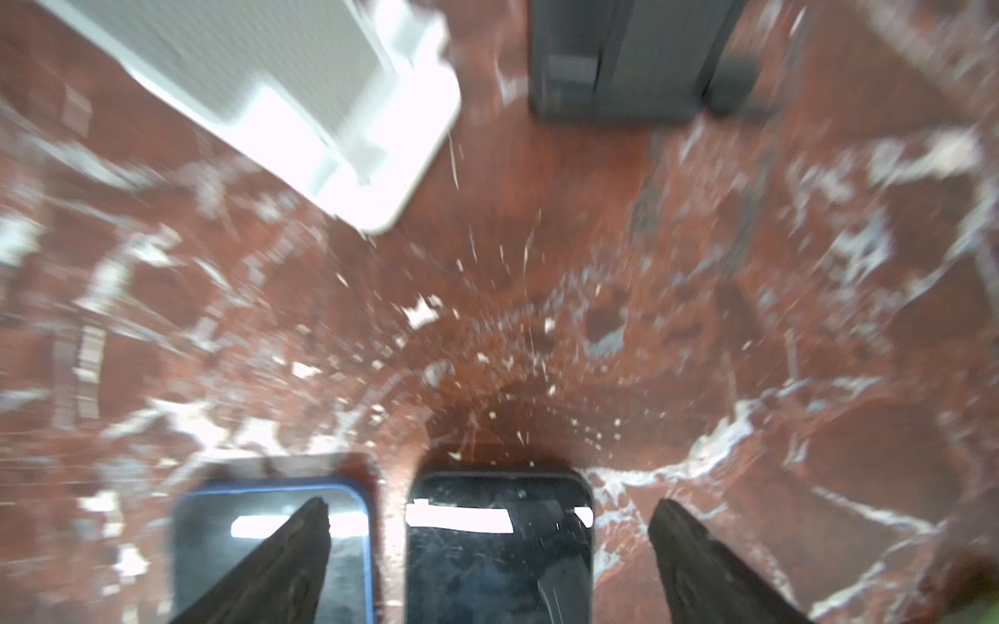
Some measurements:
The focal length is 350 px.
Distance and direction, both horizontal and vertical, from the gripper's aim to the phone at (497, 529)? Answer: Right 0 centimeters; down 4 centimeters
